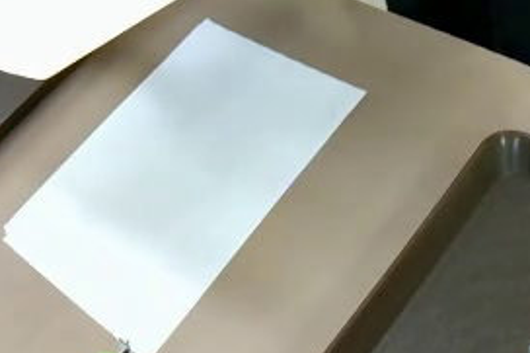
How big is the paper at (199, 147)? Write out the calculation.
Actual span ≈ 29.4 cm
Endpoints: (72, 299), (277, 55)
Apparent span = sqrt((277 - 72)^2 + (299 - 55)^2) = 319 px
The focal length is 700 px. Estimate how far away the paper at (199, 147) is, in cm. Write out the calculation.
Depth = focal length * actual span / apparent span = 700 * 29.4 / 319 = 64.5 cm
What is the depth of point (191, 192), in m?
0.597
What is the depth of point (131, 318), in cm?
53.7
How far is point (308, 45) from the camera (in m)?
0.669
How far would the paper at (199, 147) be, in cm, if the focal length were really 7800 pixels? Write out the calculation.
Depth = focal length * actual span / apparent span = 7800 * 29.4 / 319 = 718.9 cm
